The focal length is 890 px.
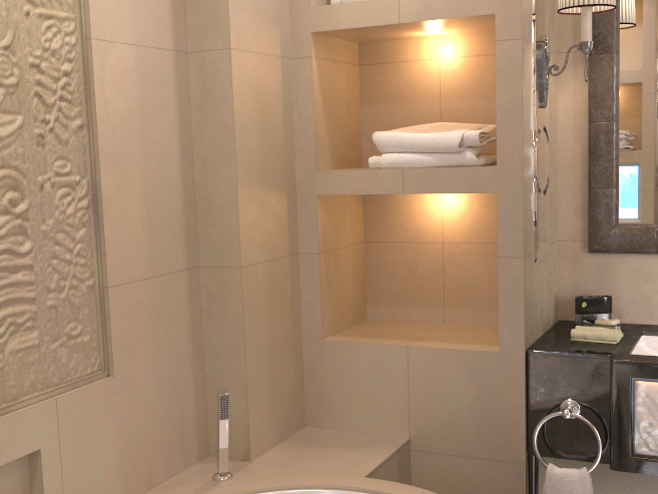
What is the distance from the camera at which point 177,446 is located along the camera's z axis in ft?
8.62

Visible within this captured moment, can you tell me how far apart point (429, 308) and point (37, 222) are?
5.00 feet

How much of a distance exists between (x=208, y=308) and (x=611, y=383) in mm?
1210

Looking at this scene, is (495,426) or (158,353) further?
(495,426)

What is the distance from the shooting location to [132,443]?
244 cm

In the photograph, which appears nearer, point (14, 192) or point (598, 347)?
point (14, 192)

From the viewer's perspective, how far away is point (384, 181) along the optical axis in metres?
2.82

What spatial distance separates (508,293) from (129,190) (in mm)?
1154

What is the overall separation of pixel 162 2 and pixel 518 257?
1.27 m

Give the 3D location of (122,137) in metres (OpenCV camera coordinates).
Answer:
(-0.55, -0.29, 2.39)

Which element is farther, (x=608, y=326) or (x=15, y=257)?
(x=608, y=326)

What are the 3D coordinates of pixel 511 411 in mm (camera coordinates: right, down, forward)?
(561, 506, 2721)

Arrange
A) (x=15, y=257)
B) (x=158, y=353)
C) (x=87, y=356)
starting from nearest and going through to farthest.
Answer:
(x=15, y=257), (x=87, y=356), (x=158, y=353)

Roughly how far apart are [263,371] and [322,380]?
290 millimetres

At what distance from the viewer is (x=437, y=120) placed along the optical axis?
3112 mm

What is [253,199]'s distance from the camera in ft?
8.90

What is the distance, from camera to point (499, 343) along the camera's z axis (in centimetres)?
271

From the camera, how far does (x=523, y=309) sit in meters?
2.67

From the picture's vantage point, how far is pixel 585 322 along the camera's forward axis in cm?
289

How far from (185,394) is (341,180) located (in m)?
0.84

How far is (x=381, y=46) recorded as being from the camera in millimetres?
3172

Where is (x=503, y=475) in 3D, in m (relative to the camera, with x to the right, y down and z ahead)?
(0.54, 0.71, 2.75)

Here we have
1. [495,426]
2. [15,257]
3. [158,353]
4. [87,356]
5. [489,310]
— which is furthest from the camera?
[489,310]
